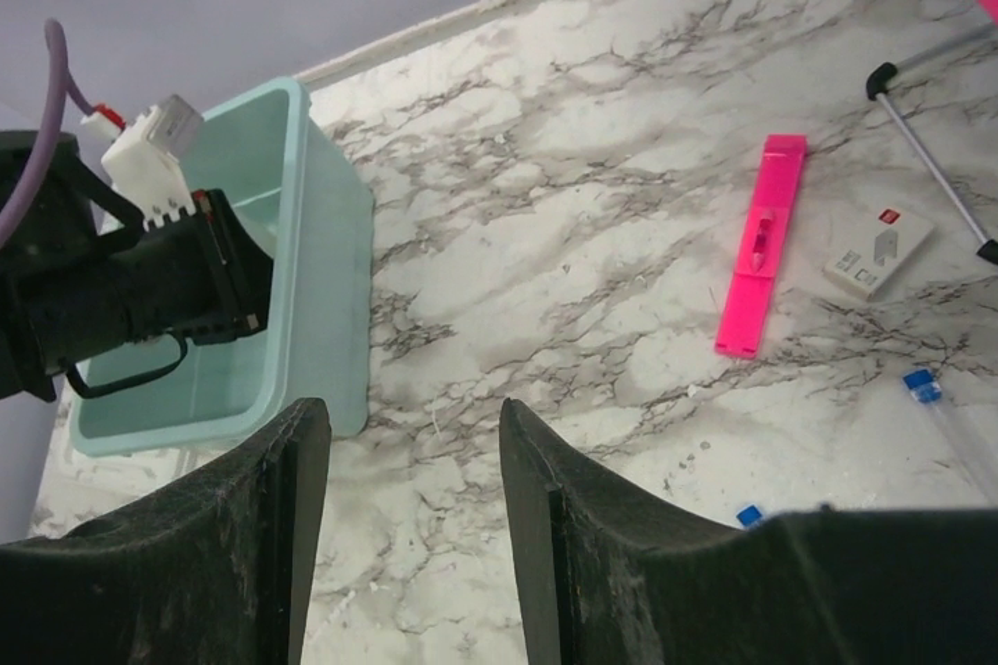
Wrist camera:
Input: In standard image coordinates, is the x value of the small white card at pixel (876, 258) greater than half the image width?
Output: yes
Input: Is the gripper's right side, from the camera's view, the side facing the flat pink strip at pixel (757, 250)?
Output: yes
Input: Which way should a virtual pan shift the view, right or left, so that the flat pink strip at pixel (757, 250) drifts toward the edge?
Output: left
